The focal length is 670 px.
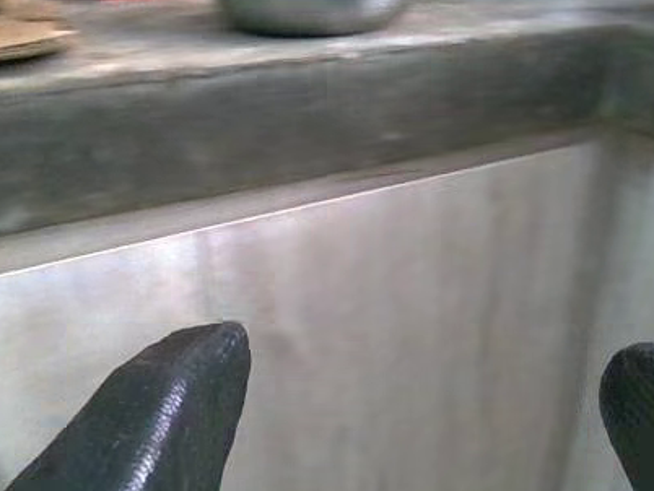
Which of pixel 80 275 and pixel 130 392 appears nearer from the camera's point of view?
pixel 130 392

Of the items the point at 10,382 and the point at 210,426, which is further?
the point at 10,382

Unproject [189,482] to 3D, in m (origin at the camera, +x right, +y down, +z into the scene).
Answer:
(-0.016, 0.027, 0.075)

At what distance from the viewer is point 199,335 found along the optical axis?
0.319 feet

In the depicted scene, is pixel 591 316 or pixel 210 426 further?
pixel 591 316

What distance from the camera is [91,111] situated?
364mm

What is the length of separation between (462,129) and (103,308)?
0.871 ft

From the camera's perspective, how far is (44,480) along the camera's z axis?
6.3cm

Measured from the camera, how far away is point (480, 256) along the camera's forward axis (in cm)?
51.7

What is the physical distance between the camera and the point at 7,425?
0.419 m

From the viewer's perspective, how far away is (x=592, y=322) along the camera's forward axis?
597mm

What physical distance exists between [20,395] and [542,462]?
522 mm

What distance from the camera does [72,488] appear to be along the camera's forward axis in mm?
62

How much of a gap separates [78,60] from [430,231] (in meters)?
0.253

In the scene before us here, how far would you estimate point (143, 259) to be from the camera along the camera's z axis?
16.08 inches

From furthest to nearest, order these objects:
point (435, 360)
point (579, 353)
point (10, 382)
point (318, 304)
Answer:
point (579, 353) > point (435, 360) > point (318, 304) > point (10, 382)

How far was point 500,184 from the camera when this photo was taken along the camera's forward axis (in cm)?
49.4

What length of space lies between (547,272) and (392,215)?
17.3 centimetres

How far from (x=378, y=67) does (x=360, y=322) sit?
18.7 centimetres

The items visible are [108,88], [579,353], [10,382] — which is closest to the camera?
[108,88]

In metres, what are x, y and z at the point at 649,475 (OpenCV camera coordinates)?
(0.044, 0.032, 0.085)

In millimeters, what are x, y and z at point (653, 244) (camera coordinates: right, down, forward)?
(262, -1, 511)

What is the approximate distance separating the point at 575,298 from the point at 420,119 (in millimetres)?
250
